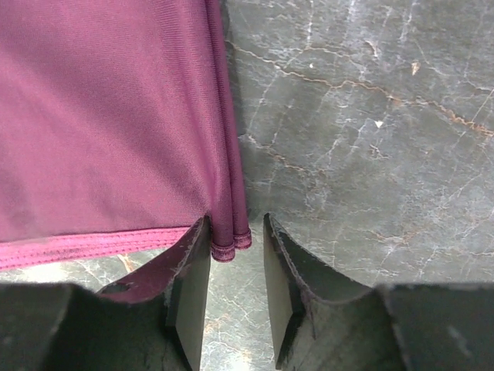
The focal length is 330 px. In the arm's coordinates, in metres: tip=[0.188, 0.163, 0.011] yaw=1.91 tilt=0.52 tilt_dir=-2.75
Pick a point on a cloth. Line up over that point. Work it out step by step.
Cloth: pixel (77, 156)
Going straight down, the gripper lands at: (237, 222)
Gap right in the image: about -0.069 m
Gap up in the image: about 0.030 m
Image right, in the arm's axes = (cos(yaw), sin(yaw)) = (cos(1.91), sin(1.91)) = (-0.333, 0.943)
Image up, in the arm's axes = (-sin(yaw), cos(yaw)) = (-0.943, -0.333)
Move = gap right * image right + gap up * image up = -0.069 * (-0.333, 0.943) + 0.030 * (-0.943, -0.333) = (-0.005, -0.075) m
Goal = tip + move = (0.188, 0.163) + (-0.005, -0.075) = (0.183, 0.088) m
Distance to move = sqrt((-0.005)^2 + (-0.075)^2) = 0.075 m
Already lined up (within 0.02 m)? 0.075 >= 0.02, so no
